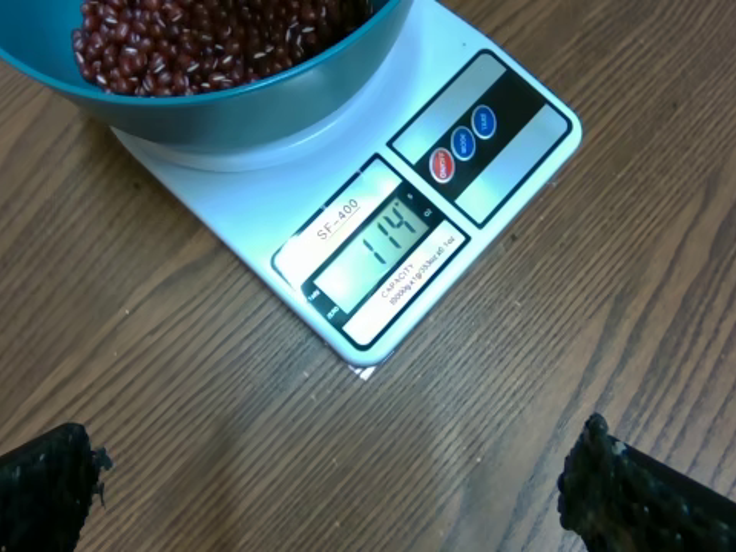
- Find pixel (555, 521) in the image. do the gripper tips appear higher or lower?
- higher
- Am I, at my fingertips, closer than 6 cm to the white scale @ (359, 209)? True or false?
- false
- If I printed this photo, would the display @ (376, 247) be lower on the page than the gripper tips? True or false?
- false
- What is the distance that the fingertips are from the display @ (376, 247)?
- 12.7 cm
